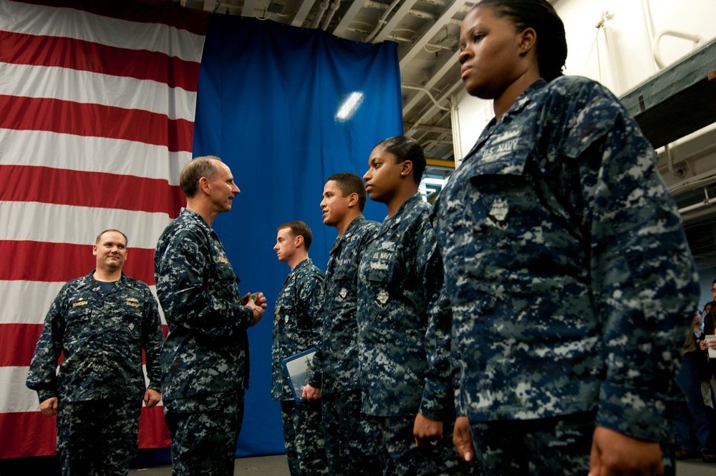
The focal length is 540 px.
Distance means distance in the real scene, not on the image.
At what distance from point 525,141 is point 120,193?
159 inches

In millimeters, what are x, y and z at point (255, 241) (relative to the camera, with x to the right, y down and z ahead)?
(-878, 34, 4570)

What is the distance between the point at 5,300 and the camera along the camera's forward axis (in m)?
3.78

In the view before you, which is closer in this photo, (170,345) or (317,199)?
(170,345)

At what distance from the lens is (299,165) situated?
492 cm

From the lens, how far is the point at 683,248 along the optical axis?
2.21 ft

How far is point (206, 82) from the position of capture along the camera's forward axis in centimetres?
480

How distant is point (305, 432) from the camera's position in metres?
2.49

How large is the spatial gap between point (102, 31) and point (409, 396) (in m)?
4.43

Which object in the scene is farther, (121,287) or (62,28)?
(62,28)

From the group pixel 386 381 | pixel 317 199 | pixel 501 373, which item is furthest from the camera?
pixel 317 199

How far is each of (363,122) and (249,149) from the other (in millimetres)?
1183

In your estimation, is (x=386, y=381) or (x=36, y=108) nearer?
(x=386, y=381)

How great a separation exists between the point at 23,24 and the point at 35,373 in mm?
3083

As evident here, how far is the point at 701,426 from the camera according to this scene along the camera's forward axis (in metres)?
3.93

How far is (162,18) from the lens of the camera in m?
4.73

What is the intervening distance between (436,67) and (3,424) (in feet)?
17.2

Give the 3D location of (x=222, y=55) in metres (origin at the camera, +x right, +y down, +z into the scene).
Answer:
(-1.25, -1.68, 4.93)

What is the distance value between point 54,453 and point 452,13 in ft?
16.1

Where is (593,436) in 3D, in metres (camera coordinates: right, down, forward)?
(0.30, 0.25, 0.68)

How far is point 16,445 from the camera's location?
3.56m

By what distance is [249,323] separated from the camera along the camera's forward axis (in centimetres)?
192

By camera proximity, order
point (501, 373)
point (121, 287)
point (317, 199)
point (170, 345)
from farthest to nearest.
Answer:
point (317, 199)
point (121, 287)
point (170, 345)
point (501, 373)
